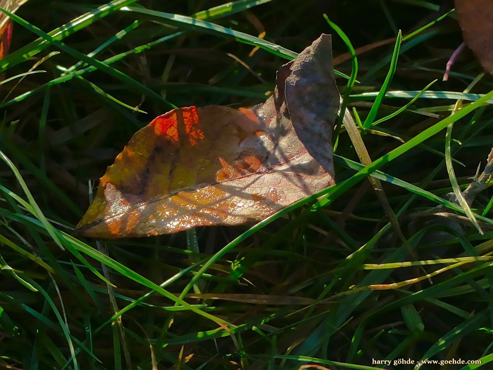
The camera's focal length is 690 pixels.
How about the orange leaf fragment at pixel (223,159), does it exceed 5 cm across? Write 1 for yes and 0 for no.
0
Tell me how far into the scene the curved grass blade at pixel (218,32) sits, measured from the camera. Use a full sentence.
The distance from the camera to the curved grass blade at pixel (218,32) is 15.8 cm.
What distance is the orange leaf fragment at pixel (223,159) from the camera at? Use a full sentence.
The depth of the orange leaf fragment at pixel (223,159) is 14.8 cm.
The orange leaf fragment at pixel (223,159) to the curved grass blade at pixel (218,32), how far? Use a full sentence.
The actual distance between the orange leaf fragment at pixel (223,159) and the curved grass blade at pixel (218,32) is close to 3.1 cm.
